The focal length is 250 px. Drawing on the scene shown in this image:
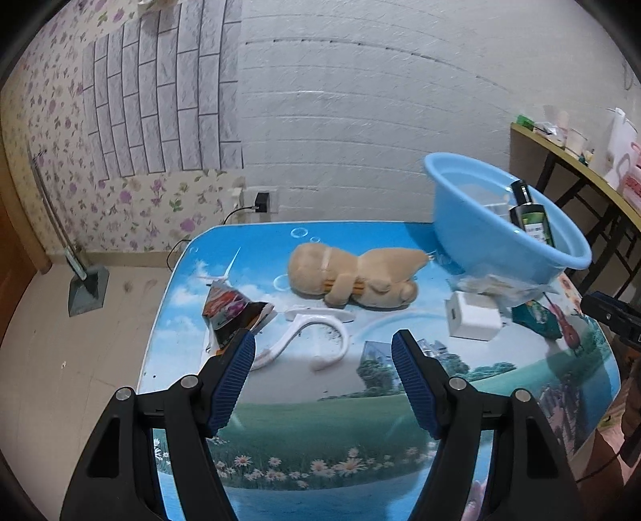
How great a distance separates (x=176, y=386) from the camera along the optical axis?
0.066m

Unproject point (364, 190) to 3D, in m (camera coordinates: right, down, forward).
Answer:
(0.140, -0.252, 0.766)

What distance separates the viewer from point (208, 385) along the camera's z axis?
71 mm

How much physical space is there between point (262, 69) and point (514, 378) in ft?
2.577

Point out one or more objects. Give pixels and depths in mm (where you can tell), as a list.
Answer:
- clear plastic bag (500, 285)
- white charger cube (471, 316): 174 mm
- tan plush toy (353, 281): 184 mm
- picture-printed table (320, 420): 138 mm
- crumpled snack wrapper (233, 316): 164 mm
- white plastic hook (291, 330): 183 mm

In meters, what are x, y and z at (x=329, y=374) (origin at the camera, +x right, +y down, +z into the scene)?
(0.005, 0.076, 0.165)

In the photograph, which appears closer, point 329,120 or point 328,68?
point 328,68

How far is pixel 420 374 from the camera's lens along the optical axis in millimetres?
78

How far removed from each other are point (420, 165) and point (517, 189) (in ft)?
1.801

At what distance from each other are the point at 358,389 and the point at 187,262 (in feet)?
0.705

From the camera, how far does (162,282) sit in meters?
0.902

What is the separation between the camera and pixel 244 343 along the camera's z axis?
0.328 ft

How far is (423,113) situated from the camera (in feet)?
1.898

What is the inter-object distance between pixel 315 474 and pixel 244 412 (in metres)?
0.062

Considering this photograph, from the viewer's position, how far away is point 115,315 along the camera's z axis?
759 mm

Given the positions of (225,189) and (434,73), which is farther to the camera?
(225,189)

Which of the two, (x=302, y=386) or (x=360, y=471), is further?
(x=302, y=386)

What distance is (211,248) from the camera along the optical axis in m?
0.261
